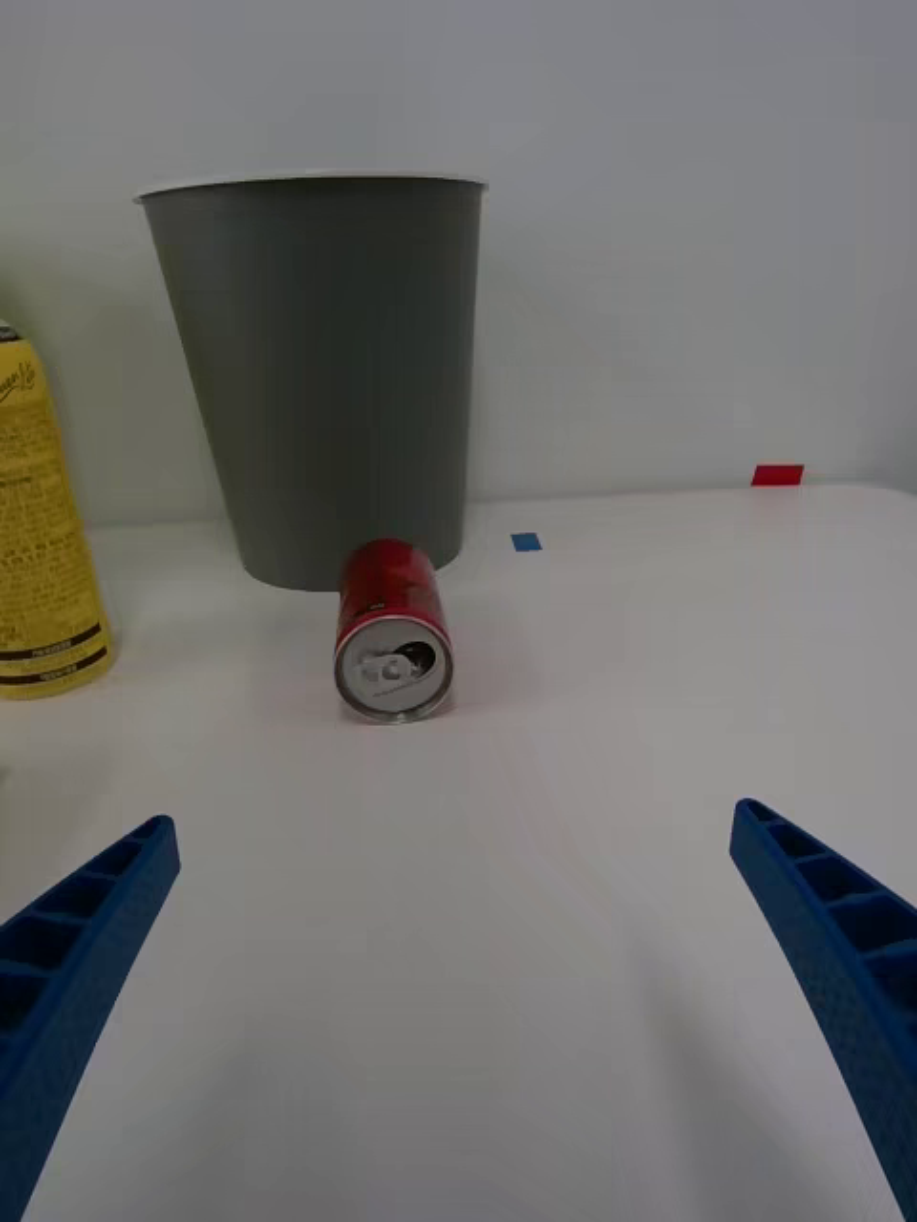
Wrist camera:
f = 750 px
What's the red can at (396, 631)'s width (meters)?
0.048 meters
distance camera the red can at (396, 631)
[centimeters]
32.0 centimeters
